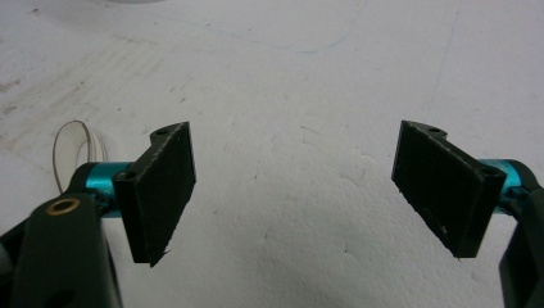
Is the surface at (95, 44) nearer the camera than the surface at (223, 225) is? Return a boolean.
False
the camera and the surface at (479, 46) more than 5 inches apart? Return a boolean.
True
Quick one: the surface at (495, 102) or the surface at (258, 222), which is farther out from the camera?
The surface at (495, 102)
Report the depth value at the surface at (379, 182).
Roughly 5.7 inches
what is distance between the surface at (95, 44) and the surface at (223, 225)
Roughly 8.0 inches
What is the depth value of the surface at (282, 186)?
Roughly 5.8 inches
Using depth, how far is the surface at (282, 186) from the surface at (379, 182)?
Roughly 2.0 inches
